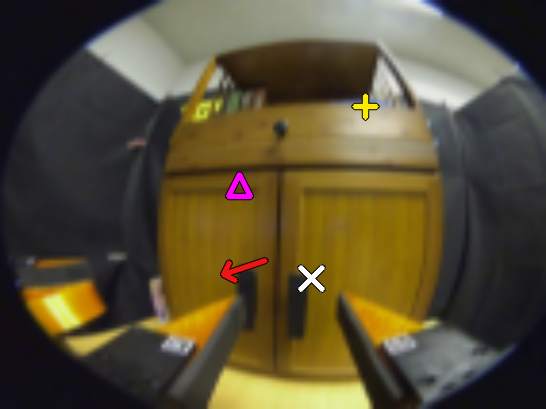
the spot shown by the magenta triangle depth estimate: 33.7 cm
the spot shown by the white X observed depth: 28.6 cm
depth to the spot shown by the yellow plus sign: 30.2 cm
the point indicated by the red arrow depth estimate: 32.7 cm
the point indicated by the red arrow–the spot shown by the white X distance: 15.6 cm
